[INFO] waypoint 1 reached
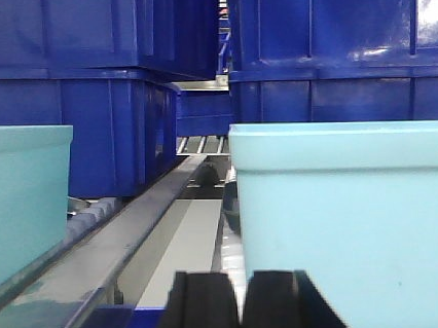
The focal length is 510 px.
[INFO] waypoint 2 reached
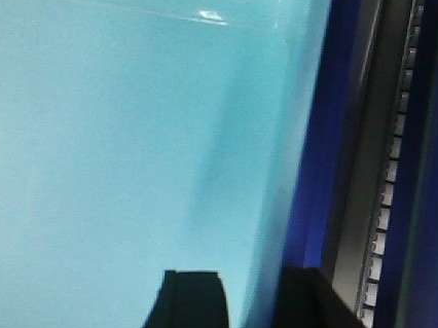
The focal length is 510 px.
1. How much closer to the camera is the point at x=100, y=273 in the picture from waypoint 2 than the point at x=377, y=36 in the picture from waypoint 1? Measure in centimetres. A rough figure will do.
45 centimeters
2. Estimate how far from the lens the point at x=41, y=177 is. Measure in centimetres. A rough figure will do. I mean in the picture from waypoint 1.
approx. 42 centimeters
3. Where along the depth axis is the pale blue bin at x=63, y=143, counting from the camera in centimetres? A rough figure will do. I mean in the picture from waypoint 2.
approx. 21 centimeters
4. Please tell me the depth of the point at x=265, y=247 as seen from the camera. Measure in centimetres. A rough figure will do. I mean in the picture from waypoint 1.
approx. 27 centimeters
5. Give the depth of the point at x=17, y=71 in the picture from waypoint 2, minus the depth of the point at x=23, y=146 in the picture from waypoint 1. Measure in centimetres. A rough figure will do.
-17 centimeters
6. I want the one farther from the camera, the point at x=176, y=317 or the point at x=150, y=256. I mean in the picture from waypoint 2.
the point at x=150, y=256
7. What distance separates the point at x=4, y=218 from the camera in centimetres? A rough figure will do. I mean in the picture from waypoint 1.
approx. 36 centimeters
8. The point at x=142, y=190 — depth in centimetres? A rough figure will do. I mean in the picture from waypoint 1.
approx. 69 centimeters
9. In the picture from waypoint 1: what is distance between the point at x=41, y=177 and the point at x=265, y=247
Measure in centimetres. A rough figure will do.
approx. 22 centimeters
